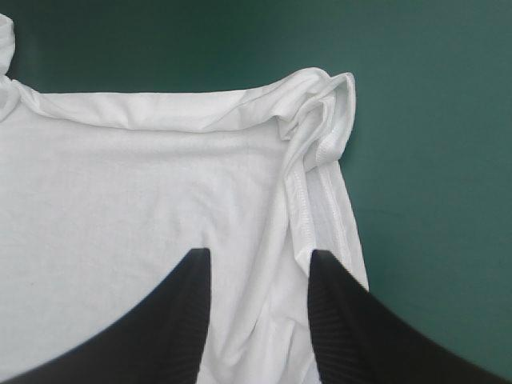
How much lateral travel brings the tool tip in line with the T-shirt at x=143, y=184?
Left 10.9 cm

Is the T-shirt at x=143, y=184 beyond where the jaws end up after a 10 cm advance along their pointing direction? (Y/N)
Y

